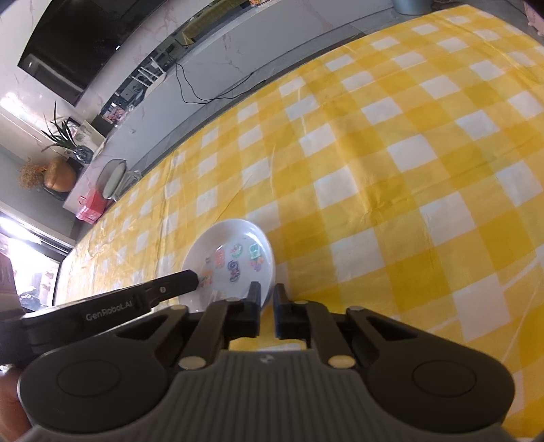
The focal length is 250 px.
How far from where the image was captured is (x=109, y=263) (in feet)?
1.125

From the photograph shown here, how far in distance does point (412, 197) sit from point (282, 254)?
0.095 meters

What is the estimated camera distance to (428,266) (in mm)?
118

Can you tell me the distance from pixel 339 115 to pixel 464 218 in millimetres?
135

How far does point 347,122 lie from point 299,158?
5.1 cm

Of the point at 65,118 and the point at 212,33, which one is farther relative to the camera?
the point at 65,118

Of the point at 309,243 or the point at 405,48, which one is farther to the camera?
the point at 405,48

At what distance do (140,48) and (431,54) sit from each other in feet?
5.598

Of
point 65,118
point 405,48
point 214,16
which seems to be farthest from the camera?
point 65,118

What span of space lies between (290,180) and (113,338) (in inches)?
6.66

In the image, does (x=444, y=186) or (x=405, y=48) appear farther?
(x=405, y=48)

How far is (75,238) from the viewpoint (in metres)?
2.110

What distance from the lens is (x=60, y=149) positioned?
161.5cm

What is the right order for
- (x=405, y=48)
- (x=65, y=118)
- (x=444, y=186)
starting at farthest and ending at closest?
(x=65, y=118) > (x=405, y=48) > (x=444, y=186)

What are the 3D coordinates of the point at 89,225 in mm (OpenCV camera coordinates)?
(-1629, -29, 1913)

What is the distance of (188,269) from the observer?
7.35 inches

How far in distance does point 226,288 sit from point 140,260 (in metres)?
0.173

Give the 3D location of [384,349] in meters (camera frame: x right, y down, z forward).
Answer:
(0.032, 0.033, 0.059)

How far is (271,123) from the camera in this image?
9.72 inches

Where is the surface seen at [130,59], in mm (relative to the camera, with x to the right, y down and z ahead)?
(-905, -1112, 1210)

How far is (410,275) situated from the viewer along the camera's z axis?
12.3 cm

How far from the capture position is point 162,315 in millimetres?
82

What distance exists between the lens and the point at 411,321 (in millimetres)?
112
